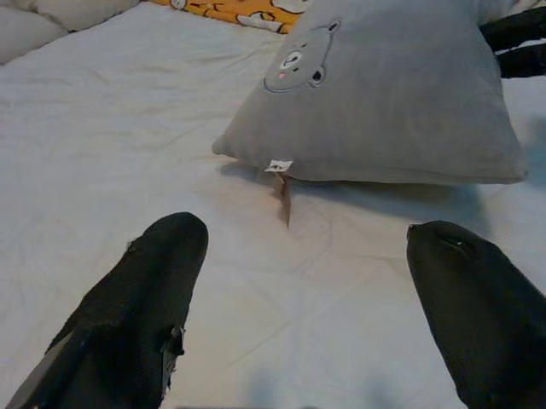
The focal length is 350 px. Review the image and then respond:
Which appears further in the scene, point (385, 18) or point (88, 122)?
point (88, 122)

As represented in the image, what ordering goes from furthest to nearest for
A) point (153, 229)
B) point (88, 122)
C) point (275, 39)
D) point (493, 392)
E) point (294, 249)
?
point (275, 39)
point (88, 122)
point (294, 249)
point (153, 229)
point (493, 392)

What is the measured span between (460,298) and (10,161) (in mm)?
618

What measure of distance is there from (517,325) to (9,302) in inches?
15.82

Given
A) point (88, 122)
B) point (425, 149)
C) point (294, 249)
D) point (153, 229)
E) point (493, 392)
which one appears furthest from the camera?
point (88, 122)

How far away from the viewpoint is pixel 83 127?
54.4cm

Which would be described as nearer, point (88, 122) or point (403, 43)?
point (403, 43)

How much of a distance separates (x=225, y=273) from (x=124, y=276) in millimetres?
246

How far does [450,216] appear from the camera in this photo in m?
0.310

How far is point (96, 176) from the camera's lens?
1.462 feet

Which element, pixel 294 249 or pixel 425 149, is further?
pixel 294 249

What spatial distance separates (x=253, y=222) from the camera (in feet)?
1.132

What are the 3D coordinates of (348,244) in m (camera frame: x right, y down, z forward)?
(0.062, 0.033, 0.310)

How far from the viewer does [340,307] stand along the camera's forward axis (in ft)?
0.894

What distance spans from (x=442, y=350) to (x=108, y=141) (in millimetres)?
523

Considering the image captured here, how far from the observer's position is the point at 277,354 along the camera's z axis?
0.256 meters

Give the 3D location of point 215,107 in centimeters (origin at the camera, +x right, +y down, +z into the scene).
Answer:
(-9.3, -14.7, 51.8)

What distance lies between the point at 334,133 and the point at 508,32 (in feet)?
0.533

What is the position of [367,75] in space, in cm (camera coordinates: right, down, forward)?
(6.9, -10.3, 27.1)

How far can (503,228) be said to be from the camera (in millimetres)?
297

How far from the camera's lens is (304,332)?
26.3cm

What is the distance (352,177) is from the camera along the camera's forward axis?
310 millimetres

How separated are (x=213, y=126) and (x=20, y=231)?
0.857 ft
